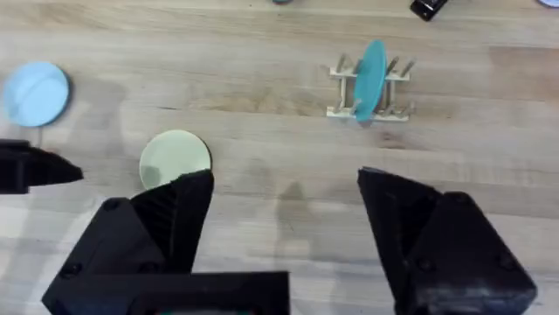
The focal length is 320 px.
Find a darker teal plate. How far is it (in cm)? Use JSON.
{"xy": [372, 78], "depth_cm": 43.9}
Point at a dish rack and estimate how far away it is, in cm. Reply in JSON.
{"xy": [344, 112], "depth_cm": 50.3}
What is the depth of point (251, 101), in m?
0.529
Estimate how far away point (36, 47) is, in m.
0.563
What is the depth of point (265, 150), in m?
0.515
